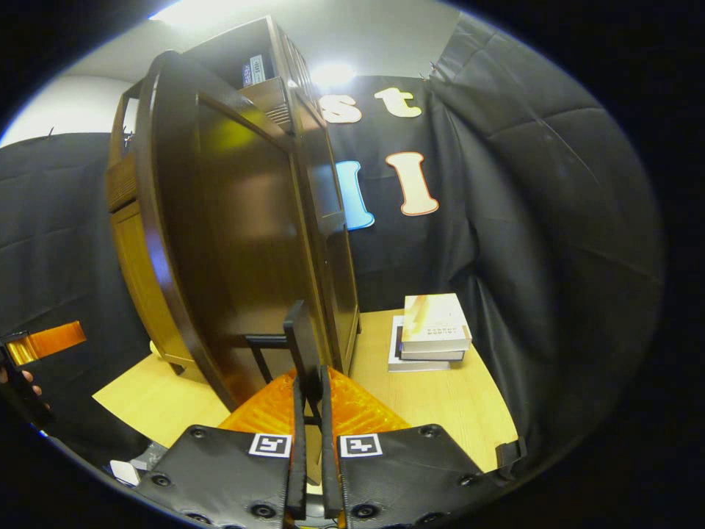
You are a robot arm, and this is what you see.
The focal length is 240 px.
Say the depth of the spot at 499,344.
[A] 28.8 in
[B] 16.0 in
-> A
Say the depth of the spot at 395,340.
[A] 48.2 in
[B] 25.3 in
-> B
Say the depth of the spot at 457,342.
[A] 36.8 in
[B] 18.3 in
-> B
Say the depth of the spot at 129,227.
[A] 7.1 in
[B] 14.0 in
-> B
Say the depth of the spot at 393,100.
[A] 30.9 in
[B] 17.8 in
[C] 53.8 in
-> A
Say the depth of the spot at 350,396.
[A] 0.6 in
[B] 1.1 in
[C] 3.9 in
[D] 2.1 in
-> C
